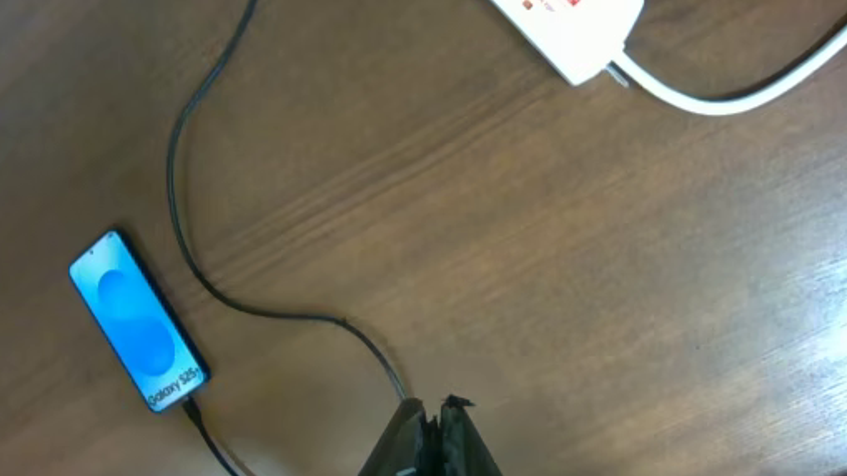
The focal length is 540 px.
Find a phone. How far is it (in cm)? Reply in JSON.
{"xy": [147, 337], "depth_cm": 47.6}
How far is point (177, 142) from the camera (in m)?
0.455
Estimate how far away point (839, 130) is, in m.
0.330
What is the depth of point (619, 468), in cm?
38.7
